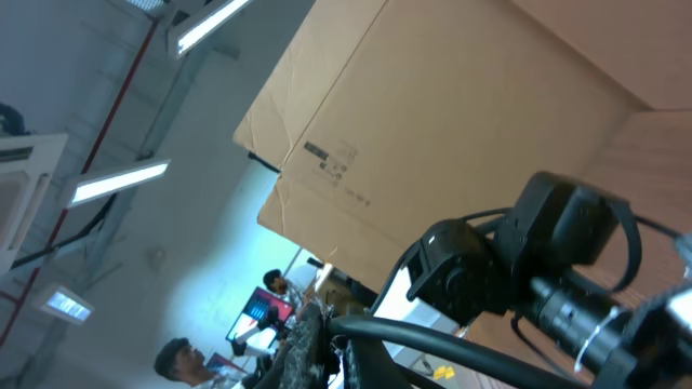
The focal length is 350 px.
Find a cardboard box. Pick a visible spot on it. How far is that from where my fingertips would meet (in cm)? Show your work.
Where the fingertips would meet: at (342, 321), depth ≈ 9.5 cm
Cardboard box: at (337, 22), depth ≈ 84.7 cm
Ahead = object depth − fingertip depth = 84.7 − 9.5 = 75.2 cm
Right of the fingertips ≈ -1.3 cm
Down from the fingertips ≈ -44.9 cm
Distance = √(ahead² + right² + down²) = √(75.2² + (-1.3)² + (-44.9)²) = 87.6 cm
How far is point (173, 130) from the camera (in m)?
4.22
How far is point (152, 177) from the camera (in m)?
4.21
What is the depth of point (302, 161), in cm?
89.0
